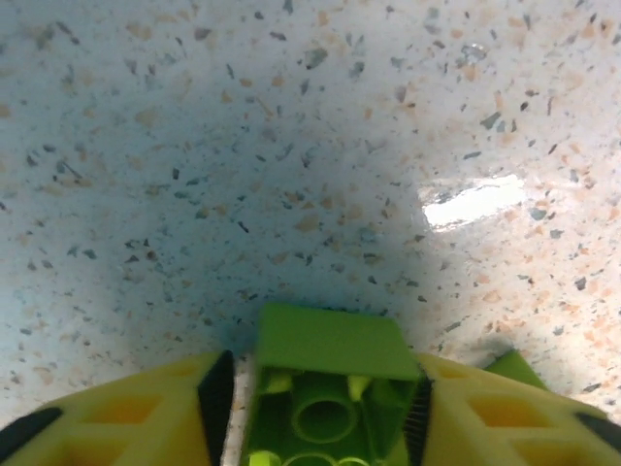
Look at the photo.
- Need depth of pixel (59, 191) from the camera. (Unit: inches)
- Approximately 3.0 inches
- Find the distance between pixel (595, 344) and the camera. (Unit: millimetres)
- Approximately 102 millimetres
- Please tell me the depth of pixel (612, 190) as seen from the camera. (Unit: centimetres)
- Approximately 8.4 centimetres
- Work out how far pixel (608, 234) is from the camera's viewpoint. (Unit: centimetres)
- Approximately 8.9 centimetres
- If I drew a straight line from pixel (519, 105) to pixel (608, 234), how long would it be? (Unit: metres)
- Approximately 0.041 metres
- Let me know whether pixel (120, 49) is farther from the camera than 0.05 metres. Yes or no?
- Yes
